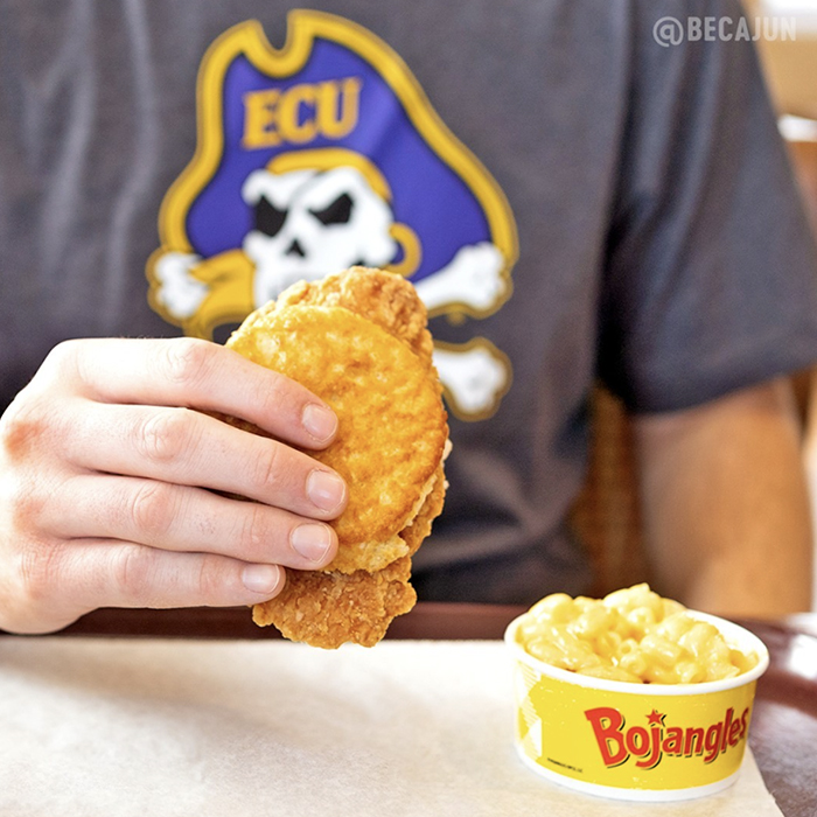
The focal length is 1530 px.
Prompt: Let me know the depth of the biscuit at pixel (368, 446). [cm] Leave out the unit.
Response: 53.6

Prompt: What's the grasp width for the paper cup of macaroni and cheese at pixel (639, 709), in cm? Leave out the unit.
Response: 9.0

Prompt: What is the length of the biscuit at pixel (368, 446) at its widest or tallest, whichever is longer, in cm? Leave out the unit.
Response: 13.2

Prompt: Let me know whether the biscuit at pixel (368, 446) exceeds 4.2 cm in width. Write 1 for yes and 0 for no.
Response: 1

